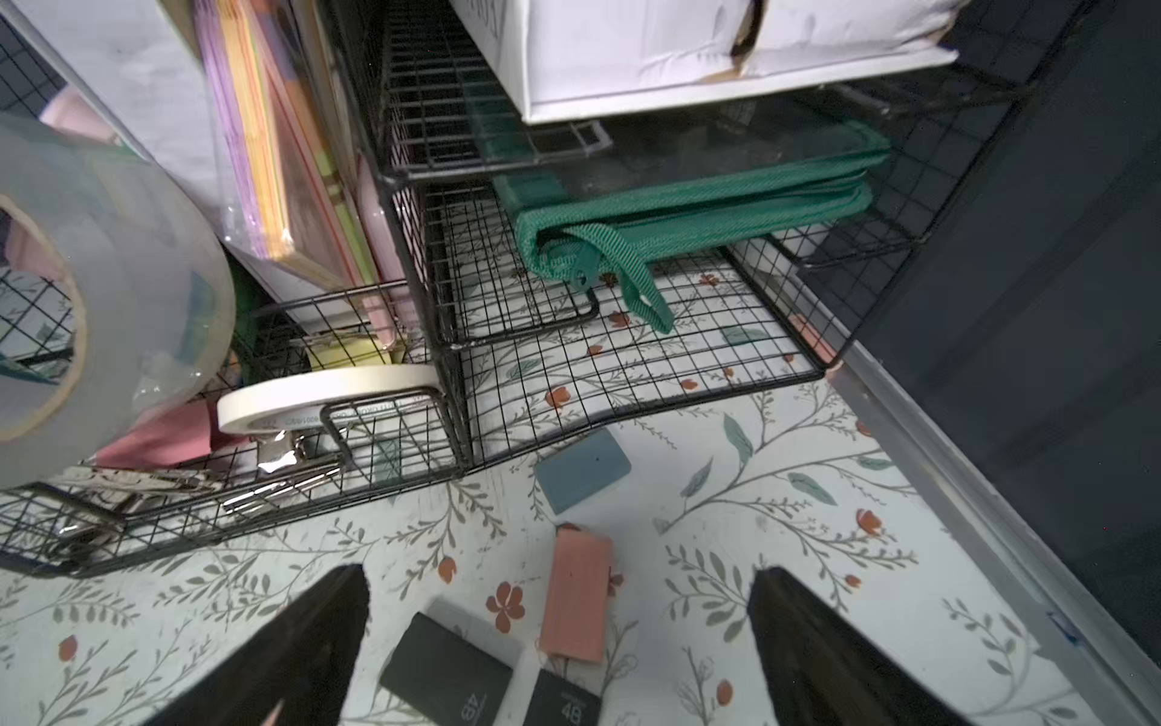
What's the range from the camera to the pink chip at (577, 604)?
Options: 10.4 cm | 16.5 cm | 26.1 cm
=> 16.5 cm
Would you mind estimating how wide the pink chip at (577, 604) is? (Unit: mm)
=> 24 mm
